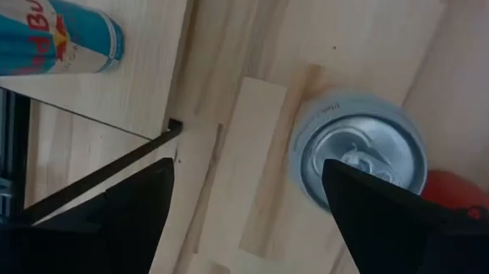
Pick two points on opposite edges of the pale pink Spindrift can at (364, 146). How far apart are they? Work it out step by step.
True size ≈ 5.9 cm
Edge pixels: (289, 162), (419, 136)
Apparent size = sqrt((419 - 289)^2 + (162 - 136)^2) = 133 px
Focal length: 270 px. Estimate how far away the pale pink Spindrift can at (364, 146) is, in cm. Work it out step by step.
Depth = focal length * true size / apparent size = 270 * 5.9 / 133 = 12.0 cm
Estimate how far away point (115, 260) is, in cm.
6.2
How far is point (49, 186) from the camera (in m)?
0.345
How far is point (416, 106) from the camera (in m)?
0.222
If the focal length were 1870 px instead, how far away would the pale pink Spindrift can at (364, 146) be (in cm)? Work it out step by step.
Depth = focal length * true size / apparent size = 1870 * 5.9 / 133 = 83.0 cm
